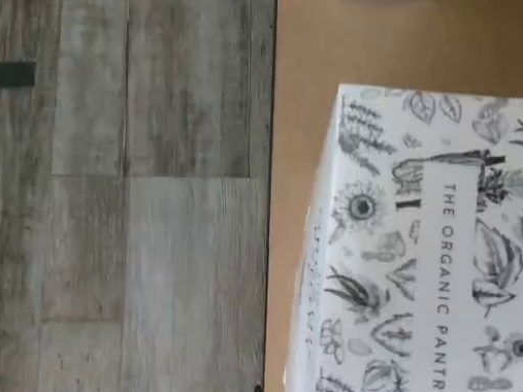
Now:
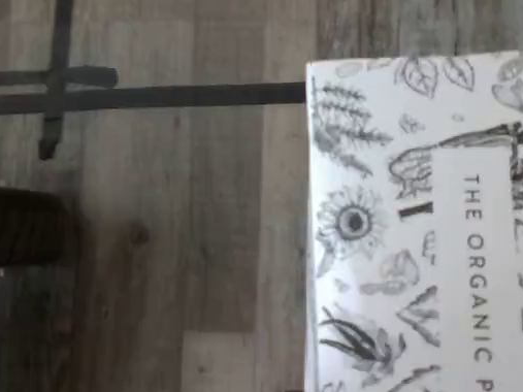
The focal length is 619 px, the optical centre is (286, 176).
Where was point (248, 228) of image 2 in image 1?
out of view
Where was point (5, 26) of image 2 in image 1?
out of view
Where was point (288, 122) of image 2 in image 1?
out of view
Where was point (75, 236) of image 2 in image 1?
out of view
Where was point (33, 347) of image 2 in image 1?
out of view
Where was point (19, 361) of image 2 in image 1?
out of view
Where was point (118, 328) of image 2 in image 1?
out of view
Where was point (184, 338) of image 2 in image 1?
out of view
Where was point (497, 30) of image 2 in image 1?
[176, 11]
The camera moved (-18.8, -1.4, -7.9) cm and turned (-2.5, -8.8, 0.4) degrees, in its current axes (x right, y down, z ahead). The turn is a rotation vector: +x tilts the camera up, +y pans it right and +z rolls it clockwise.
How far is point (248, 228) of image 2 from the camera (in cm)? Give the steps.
Match in image 1: out of view, so can't triangulate
Estimated depth ≈ 54.0 cm
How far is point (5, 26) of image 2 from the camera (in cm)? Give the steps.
Match in image 1: out of view, so can't triangulate
Estimated depth ≈ 59.6 cm
